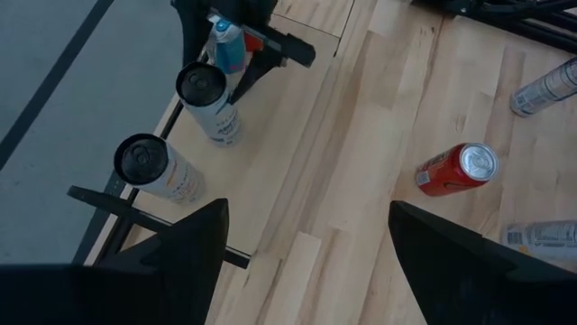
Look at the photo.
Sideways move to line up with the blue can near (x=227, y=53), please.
Roughly 0.095 m left for the blue can near (x=227, y=53).
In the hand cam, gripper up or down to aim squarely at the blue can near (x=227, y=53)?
I'd say up.
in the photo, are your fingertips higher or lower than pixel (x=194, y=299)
The fingertips are higher in the photo.
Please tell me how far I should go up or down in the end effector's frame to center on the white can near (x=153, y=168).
In the gripper's own frame, the vertical correction needed to align with the white can near (x=153, y=168) is 0.046 m down.
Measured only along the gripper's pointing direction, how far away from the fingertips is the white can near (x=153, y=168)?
0.175 m forward.
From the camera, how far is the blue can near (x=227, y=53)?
It's 0.388 m away.
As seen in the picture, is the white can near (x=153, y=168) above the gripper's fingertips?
Yes.
